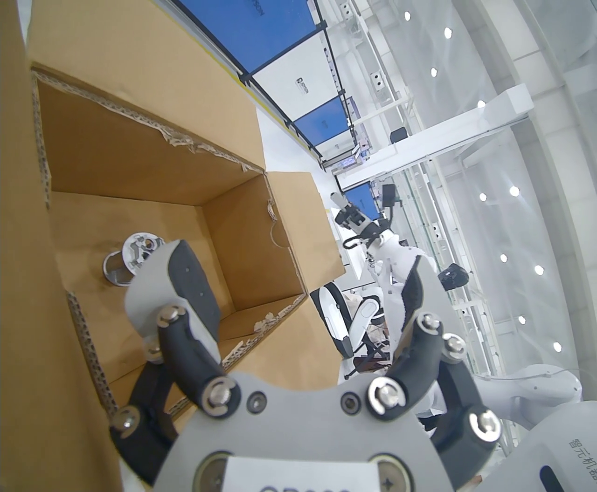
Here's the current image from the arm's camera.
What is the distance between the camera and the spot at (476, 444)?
5.5 cm.
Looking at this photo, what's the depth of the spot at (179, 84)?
22.4 cm.
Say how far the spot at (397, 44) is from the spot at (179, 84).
722.1 cm.
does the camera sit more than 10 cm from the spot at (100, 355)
Yes.
